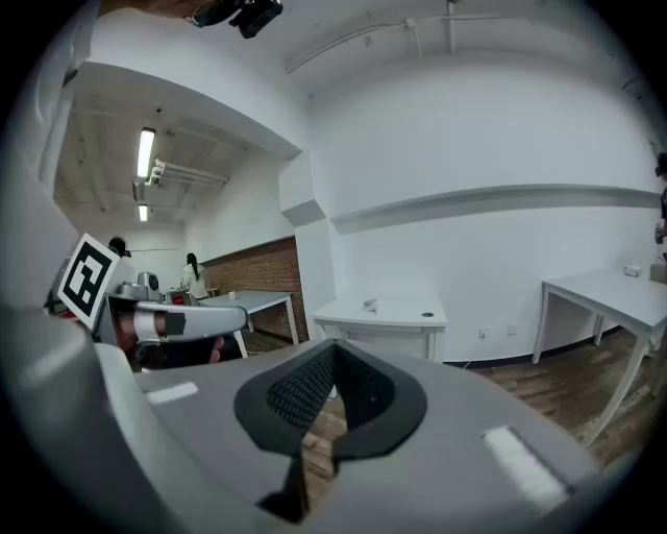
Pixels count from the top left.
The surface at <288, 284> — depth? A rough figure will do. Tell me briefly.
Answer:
1.9 m, roughly.
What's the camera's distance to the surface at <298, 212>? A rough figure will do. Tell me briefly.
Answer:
Roughly 1.3 m.
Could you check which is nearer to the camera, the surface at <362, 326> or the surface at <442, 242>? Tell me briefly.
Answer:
Going with the surface at <362, 326>.
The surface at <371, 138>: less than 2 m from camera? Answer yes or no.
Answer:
yes
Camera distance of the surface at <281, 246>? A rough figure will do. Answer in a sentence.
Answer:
It's 1.9 m away.
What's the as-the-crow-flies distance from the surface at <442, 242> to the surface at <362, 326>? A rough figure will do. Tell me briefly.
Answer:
Approximately 0.9 m.
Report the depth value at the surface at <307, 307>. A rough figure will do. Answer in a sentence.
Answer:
It's about 1.5 m away.
